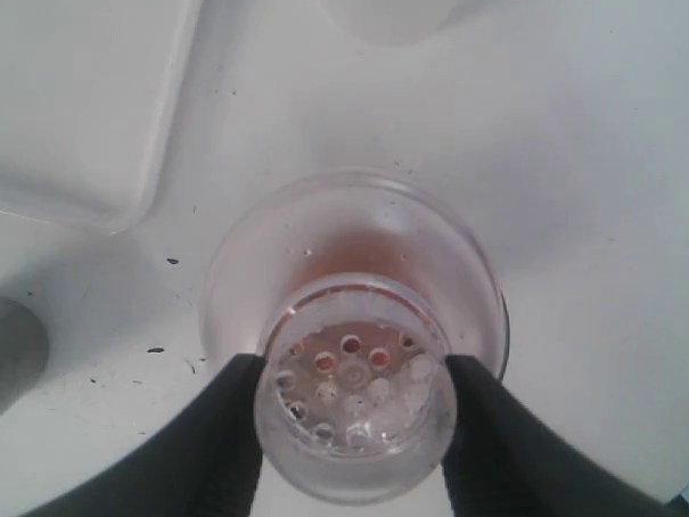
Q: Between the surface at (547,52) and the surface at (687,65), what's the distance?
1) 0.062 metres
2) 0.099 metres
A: 2
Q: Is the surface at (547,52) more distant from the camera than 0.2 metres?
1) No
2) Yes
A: 2
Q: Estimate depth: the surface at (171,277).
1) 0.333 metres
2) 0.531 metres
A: 1
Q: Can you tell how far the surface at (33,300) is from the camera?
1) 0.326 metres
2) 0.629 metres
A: 1
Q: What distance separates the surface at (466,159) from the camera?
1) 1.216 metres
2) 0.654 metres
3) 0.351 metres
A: 3
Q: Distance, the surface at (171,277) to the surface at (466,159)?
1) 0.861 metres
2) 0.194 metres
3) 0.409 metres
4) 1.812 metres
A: 2
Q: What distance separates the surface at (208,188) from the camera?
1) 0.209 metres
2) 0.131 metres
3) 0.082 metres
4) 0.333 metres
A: 4
